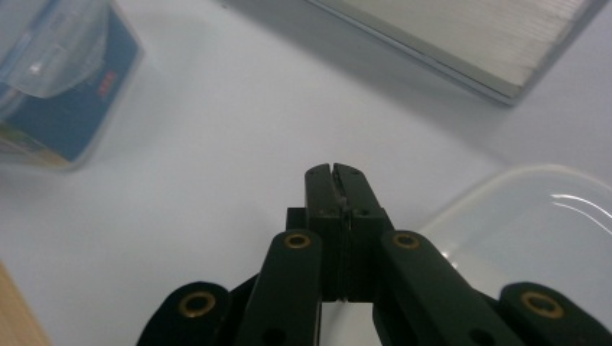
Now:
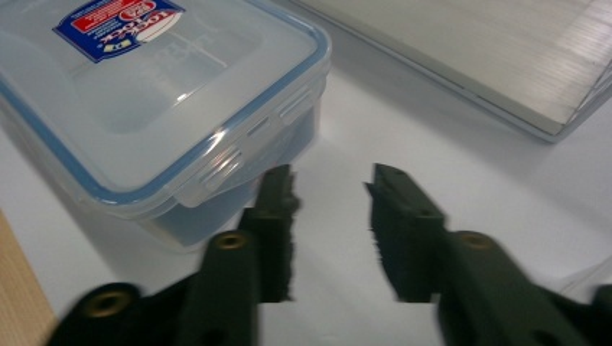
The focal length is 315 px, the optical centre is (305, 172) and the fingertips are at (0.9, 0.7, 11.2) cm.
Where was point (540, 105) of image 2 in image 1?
[499, 68]
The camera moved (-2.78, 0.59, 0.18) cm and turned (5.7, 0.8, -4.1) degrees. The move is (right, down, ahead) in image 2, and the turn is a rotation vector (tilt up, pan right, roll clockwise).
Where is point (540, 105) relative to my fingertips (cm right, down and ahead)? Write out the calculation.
In image 1: (499, 68)
Lens distortion: small
Without the rotation = (499, 68) rotated by (-5.7, -0.8, 4.1) degrees = (494, 116)
Shift in x = 494 - 540 = -46 px
Pixels from centre = 494 - 305 = 189 px
Depth = (focal length × move right - pixels from centre × move ahead) / shift = (315 × (-2.78) - 189 × 0.18) / (-46) = (-875.7 - 34.02) / (-46) = -909.72 / (-46) = 19.8 cm
Right of the camera ≈ 15.0 cm
Down from the camera ≈ -4.3 cm
Offset = (right, down, depth) - fingertips = (15.0, -4.3, 19.8) - (0.9, 0.7, 11.2) = (14.1, -5.0, 8.6) cm
Would closing now pinch that exact spot? no
